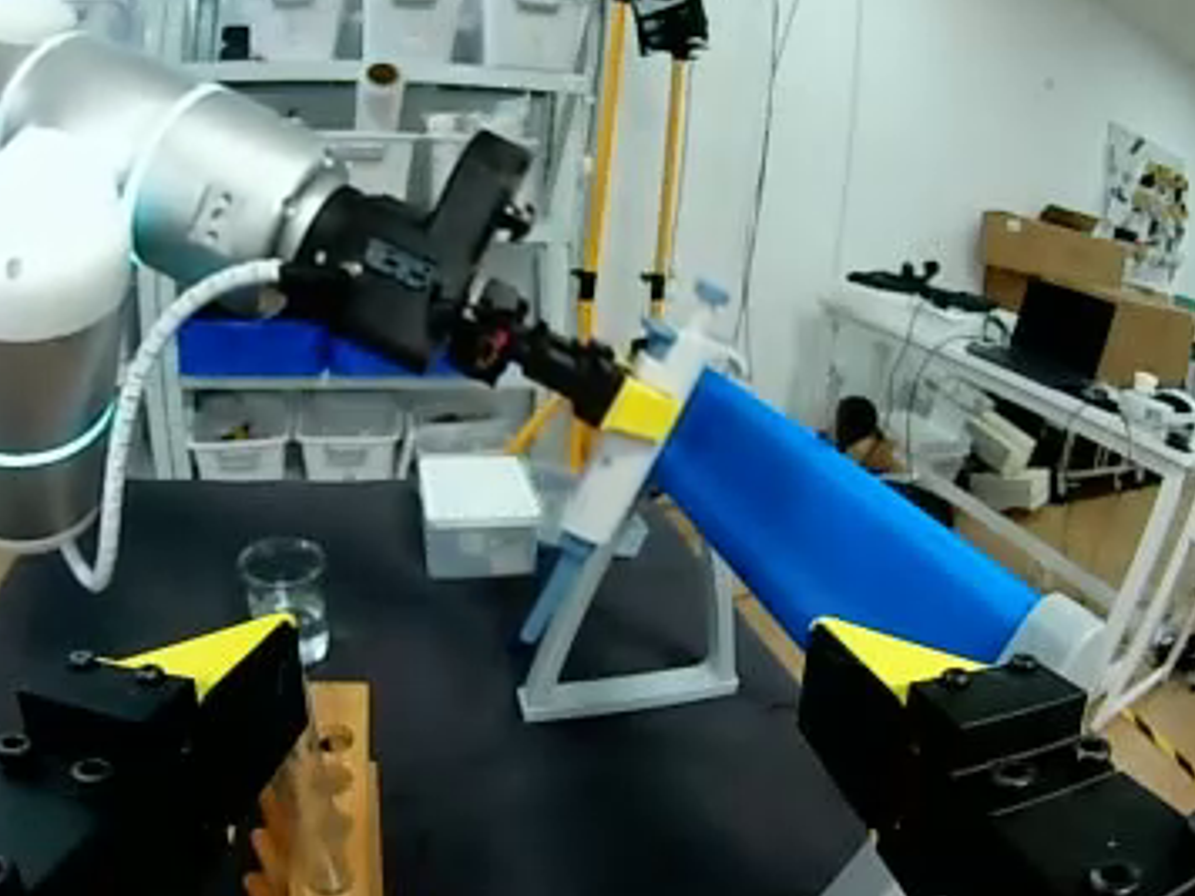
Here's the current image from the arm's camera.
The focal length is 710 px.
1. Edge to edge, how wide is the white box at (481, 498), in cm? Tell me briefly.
In reality, the white box at (481, 498) is 10.2 cm wide.
